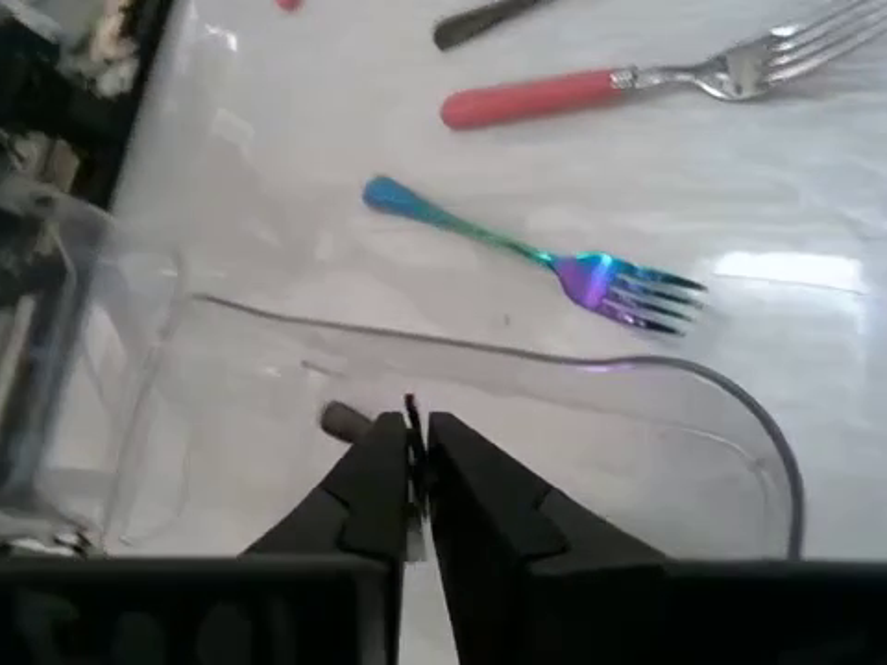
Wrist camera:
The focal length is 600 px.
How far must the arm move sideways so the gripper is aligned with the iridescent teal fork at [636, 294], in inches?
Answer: 4.1 inches right
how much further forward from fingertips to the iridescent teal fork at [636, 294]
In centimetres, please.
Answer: Approx. 14.5 centimetres
